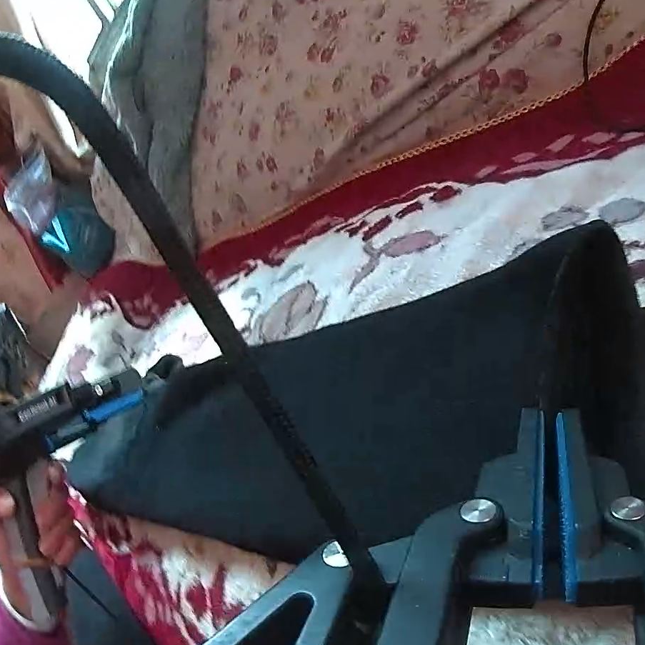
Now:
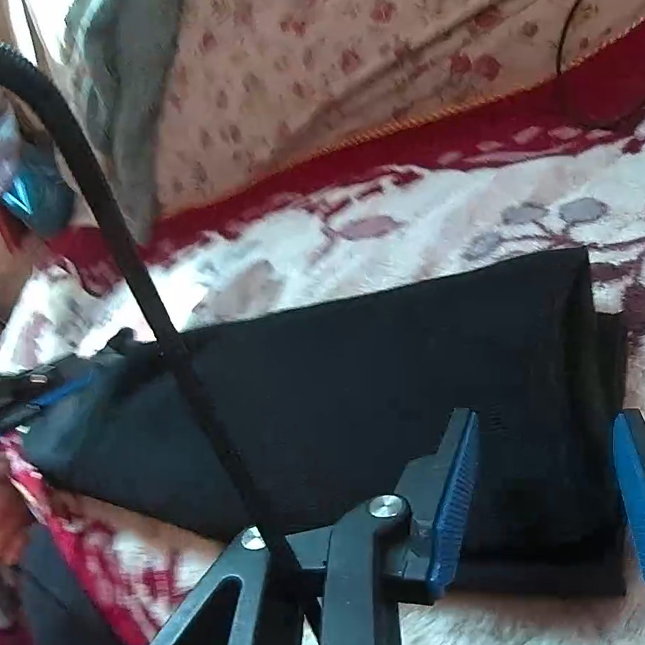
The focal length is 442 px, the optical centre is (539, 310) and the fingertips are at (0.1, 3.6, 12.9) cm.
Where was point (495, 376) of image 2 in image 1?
[546, 374]
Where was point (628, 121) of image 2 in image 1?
out of view
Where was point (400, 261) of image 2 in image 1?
[442, 273]
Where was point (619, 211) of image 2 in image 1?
out of view
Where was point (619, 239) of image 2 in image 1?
out of view
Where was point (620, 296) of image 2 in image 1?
out of view
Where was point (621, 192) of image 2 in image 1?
out of view
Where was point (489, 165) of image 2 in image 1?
[526, 175]
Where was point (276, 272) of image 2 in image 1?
[320, 292]
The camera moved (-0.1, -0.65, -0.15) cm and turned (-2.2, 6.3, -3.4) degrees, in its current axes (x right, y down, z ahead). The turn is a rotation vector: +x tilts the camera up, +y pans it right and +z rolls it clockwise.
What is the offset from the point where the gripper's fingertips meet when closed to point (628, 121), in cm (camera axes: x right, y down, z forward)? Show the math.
Match in image 1: out of view, so can't triangulate
Depth ≈ 28.5 cm
Right of the camera ≈ 6.2 cm
Down from the camera ≈ -13.3 cm
Offset = (right, down, depth) - fingertips = (6.2, -13.3, 28.5) - (0.1, 3.6, 12.9) = (6.1, -16.9, 15.6) cm
Between the fingers? no
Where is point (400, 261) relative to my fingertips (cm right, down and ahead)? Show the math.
Match in image 1: (442, 273)
Lens distortion: too large to triangulate
Depth ≈ 23.1 cm
Right of the camera ≈ -7.6 cm
Down from the camera ≈ -2.6 cm
Offset = (right, down, depth) - fingertips = (-7.6, -2.6, 23.1) - (0.1, 3.6, 12.9) = (-7.7, -6.2, 10.2) cm
Between the fingers? no
